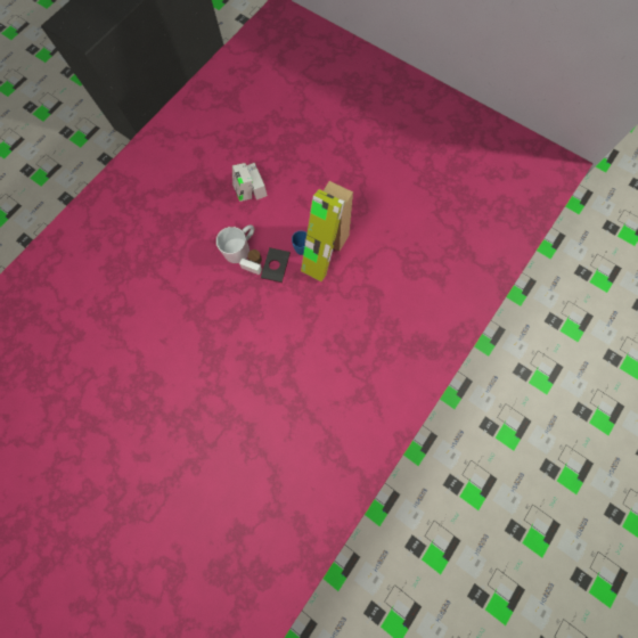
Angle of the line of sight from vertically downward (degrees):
15
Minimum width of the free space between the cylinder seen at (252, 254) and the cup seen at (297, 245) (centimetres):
9
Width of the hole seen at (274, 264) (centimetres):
3
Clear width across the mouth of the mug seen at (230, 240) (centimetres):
7
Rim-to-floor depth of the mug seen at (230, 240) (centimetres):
6
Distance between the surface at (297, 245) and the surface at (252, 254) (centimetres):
12
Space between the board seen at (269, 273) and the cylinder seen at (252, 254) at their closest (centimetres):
1
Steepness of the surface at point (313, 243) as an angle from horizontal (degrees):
70
